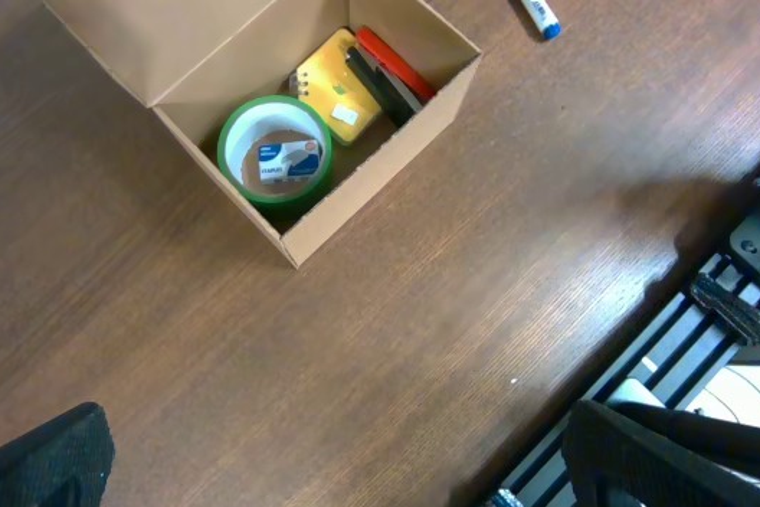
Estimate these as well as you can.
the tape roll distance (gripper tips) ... 33 centimetres
